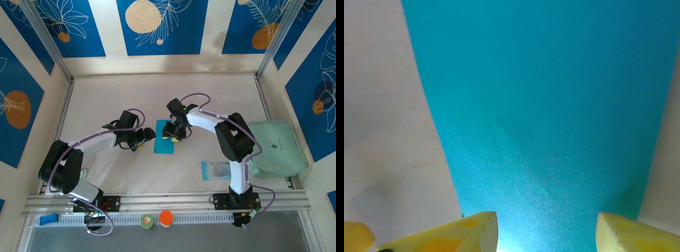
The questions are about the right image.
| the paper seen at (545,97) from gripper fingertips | 5cm |
